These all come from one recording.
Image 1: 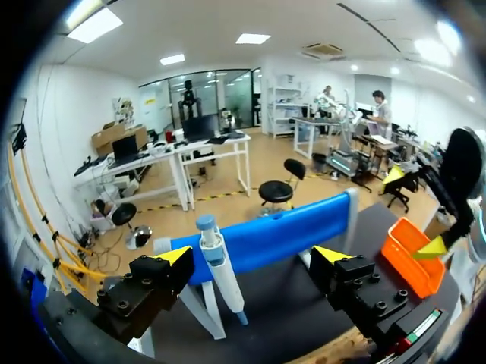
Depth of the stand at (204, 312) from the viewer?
around 0.19m
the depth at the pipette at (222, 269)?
around 0.14m
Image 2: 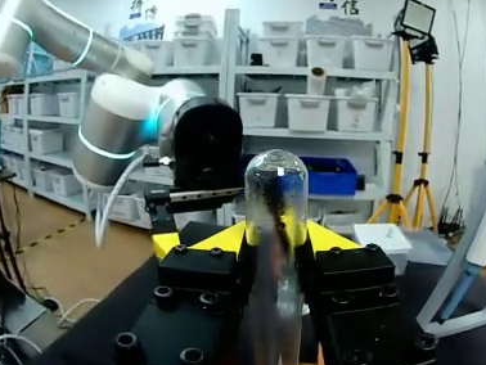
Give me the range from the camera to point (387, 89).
around 1.80m
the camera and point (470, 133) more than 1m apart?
yes
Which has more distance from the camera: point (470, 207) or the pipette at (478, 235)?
point (470, 207)
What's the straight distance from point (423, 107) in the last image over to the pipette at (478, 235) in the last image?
around 2.26m
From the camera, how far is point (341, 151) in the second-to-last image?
around 2.38m
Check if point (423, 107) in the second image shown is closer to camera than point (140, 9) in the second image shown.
yes
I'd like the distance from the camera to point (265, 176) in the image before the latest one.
around 2.45m
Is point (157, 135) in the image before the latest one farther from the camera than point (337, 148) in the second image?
yes
